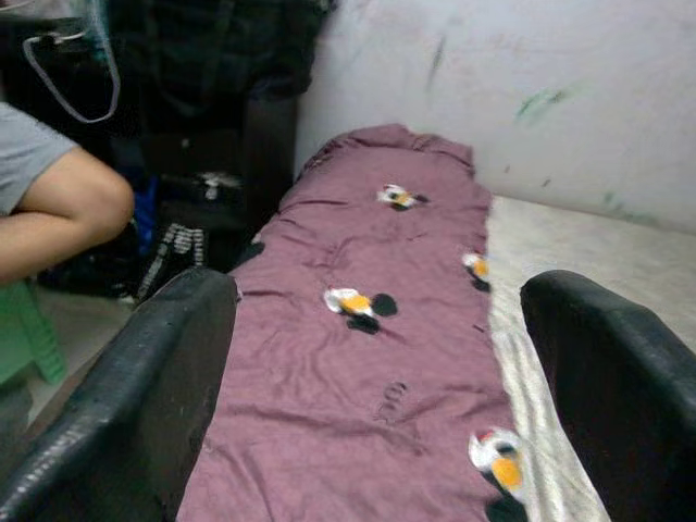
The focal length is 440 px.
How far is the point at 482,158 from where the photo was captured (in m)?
1.341

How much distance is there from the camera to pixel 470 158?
1297mm

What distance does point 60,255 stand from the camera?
32.38 inches

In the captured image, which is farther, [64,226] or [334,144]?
[334,144]

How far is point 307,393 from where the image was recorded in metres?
0.588

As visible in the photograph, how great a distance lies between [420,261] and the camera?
2.958ft

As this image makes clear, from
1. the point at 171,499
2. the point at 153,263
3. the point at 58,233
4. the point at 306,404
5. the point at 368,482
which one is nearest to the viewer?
the point at 171,499

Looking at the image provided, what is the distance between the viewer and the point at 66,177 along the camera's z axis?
0.813 meters

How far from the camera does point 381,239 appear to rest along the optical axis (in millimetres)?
957

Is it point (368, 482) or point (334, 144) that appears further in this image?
point (334, 144)

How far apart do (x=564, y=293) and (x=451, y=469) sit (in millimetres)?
491

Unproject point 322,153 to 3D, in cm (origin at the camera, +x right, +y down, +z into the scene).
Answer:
(-7.3, -31.4, 134.4)

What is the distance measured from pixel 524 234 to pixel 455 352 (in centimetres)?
58.0

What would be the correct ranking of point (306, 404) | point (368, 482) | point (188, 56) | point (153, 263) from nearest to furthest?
point (368, 482) < point (306, 404) < point (188, 56) < point (153, 263)

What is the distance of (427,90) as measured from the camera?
50.77 inches

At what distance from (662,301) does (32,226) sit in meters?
1.242

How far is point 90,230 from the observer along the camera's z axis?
0.838m

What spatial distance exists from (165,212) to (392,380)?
841 millimetres

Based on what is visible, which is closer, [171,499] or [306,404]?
[171,499]

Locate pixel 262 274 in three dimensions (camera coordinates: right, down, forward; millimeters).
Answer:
(-154, 31, 817)

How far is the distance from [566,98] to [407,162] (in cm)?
47.0

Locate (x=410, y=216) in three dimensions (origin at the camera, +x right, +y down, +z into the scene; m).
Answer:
(0.154, -0.098, 1.072)
